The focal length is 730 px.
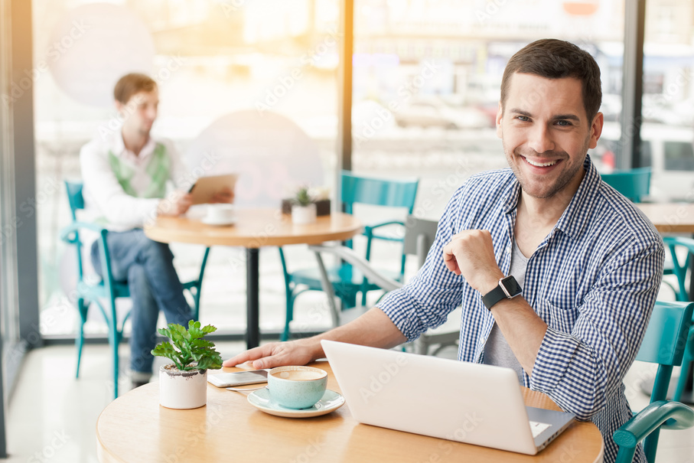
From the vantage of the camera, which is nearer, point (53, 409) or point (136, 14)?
point (53, 409)

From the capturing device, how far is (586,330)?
52.1 inches

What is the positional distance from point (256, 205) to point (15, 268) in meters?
1.41

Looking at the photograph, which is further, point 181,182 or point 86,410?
point 181,182

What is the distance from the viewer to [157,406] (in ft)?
4.09

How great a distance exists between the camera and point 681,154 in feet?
15.6

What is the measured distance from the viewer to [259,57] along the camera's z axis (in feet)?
14.0

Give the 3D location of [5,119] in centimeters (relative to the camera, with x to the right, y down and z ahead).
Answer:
(-186, -61, 395)

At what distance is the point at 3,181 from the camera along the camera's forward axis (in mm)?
3909

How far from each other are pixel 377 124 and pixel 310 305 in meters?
1.22

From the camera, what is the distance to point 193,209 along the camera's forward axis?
3560 mm

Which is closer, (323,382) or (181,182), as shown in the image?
(323,382)

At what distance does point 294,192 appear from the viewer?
3507mm

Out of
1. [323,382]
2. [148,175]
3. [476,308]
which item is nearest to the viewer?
[323,382]

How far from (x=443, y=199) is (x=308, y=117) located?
1.00 metres

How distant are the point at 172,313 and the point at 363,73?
73.9 inches

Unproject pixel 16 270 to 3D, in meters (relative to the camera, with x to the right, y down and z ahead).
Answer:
(-1.87, 0.22, 4.12)

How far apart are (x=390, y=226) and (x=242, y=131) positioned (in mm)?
1137

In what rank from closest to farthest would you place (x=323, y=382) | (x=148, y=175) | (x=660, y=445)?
(x=323, y=382) → (x=660, y=445) → (x=148, y=175)

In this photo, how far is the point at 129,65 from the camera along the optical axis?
4111 mm

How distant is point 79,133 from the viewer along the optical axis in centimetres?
411

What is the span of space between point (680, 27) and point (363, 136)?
7.09ft

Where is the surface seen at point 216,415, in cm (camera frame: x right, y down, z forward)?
(-22, 31, 122)
